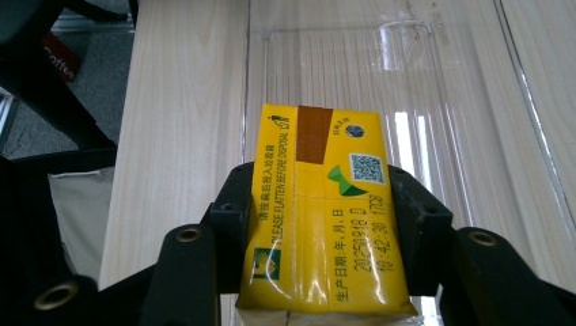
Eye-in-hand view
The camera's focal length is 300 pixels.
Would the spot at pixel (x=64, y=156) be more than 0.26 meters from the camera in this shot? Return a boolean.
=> True
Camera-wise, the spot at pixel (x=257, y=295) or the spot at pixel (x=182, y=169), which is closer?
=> Should be the spot at pixel (x=257, y=295).
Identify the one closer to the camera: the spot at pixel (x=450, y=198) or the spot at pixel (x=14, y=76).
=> The spot at pixel (x=450, y=198) is nearer.
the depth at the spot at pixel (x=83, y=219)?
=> Maybe 0.309 meters.
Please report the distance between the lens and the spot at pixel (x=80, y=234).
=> The camera is 0.303 meters from the spot at pixel (x=80, y=234).
